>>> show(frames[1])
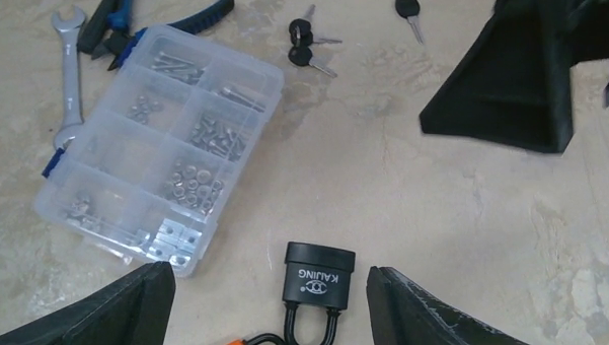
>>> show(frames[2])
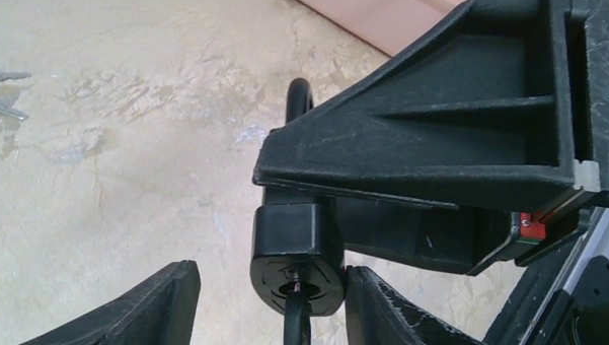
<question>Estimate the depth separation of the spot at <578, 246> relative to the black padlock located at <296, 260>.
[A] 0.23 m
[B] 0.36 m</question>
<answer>[B]</answer>
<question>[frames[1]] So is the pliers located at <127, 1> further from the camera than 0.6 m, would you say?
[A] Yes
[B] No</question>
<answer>[B]</answer>
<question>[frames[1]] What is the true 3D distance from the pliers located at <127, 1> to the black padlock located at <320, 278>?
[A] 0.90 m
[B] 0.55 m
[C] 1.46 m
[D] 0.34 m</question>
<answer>[D]</answer>
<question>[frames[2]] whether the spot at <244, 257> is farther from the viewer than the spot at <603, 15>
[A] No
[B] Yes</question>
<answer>[B]</answer>
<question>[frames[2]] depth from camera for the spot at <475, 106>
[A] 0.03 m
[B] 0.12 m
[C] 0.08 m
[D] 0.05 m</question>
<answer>[B]</answer>
